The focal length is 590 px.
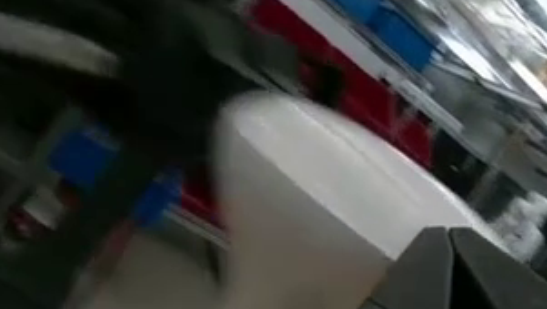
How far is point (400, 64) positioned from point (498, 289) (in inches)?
128.80

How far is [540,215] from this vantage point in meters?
3.005

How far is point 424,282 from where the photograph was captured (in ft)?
0.253

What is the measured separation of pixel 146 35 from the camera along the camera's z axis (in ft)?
0.821

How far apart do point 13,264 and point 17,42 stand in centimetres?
37.5

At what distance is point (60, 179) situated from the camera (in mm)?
2340

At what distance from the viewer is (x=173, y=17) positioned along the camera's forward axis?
0.252 metres

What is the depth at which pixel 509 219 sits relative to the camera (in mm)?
3043

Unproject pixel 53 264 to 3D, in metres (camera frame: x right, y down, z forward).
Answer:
(-0.183, 0.094, 0.547)

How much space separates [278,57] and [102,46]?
0.229 ft

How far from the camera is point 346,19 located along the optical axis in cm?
315.2

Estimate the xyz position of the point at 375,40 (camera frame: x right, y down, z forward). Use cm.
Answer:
(55.9, -61.9, 314.9)

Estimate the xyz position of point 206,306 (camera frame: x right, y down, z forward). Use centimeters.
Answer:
(-30.7, 73.4, 296.6)

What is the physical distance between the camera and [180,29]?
25.1 cm

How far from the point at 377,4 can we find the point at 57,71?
3046 mm

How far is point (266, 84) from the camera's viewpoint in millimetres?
248
